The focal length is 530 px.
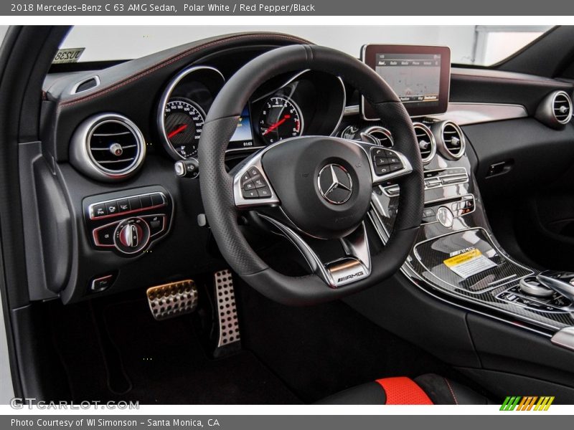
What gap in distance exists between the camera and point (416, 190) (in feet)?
3.92

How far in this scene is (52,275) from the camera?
1.21 meters

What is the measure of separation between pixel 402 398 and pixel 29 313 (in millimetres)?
923

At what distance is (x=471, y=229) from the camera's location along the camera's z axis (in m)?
1.76

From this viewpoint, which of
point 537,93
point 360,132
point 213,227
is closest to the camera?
point 213,227

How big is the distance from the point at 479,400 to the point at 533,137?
1272 mm

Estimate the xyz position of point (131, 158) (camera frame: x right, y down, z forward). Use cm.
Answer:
(-35, -13, 122)

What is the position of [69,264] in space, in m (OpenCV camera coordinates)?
(-0.47, 0.11, 1.17)

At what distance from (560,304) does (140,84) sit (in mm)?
1193

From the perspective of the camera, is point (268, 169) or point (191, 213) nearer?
point (268, 169)

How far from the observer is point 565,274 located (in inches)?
60.9

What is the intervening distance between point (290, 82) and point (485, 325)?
2.68 ft

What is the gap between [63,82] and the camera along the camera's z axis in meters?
1.26

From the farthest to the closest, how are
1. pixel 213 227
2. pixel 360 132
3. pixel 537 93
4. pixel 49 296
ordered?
pixel 537 93 > pixel 360 132 > pixel 49 296 > pixel 213 227

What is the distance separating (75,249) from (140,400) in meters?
0.67

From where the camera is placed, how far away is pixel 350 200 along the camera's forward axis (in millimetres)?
1088

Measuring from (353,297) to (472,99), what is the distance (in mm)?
980

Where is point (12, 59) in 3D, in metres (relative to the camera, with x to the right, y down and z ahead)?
(-0.53, -0.30, 1.02)

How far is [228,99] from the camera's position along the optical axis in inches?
39.7

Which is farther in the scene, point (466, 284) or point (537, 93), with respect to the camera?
point (537, 93)

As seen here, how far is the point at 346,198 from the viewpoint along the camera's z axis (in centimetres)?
108

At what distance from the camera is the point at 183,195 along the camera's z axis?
4.27 ft
